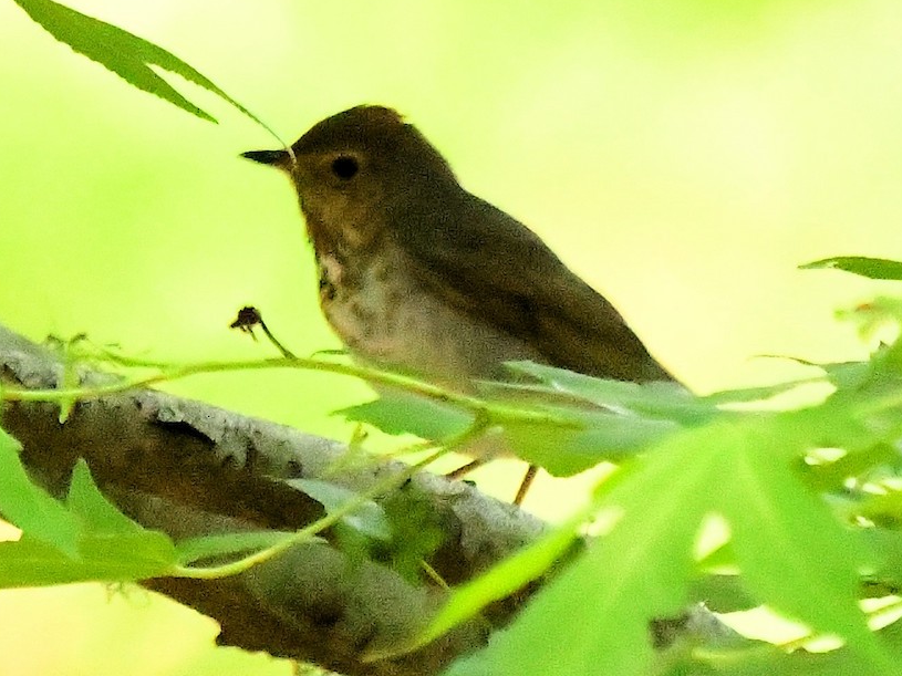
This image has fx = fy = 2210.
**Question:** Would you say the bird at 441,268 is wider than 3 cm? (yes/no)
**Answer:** Yes.

